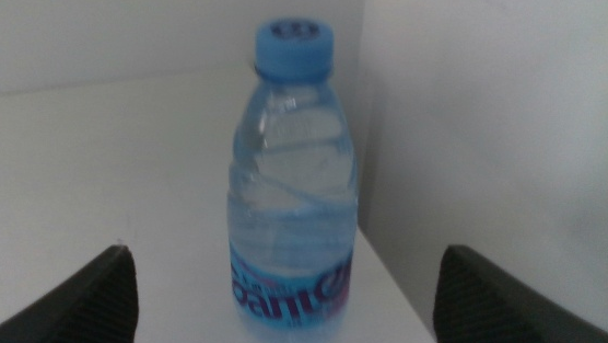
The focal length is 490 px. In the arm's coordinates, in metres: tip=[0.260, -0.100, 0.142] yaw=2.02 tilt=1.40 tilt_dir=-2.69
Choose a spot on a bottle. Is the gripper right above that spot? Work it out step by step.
Bottle: at (276, 287)
Spot straight below the gripper: below the picture
Gap right in the picture ≈ 0.001 m
Gap up in the picture ≈ 0.084 m
Picture right, in the arm's axes = (cos(yaw), sin(yaw)) = (cos(2.02), sin(2.02)) = (-0.434, 0.901)
Picture up, in the arm's axes = (-sin(yaw), cos(yaw)) = (-0.901, -0.434)
Move = gap right · picture right + gap up · picture up = 0.001 · (-0.434, 0.901) + 0.084 · (-0.901, -0.434) = (-0.076, -0.036) m
Target = tip + move = (0.260, -0.100) + (-0.076, -0.036) = (0.184, -0.136) m
Distance to move = √((-0.076)² + (-0.036)²) = 0.084 m
Lined up (within 0.02 m)? 0.084 ≥ 0.02, so no
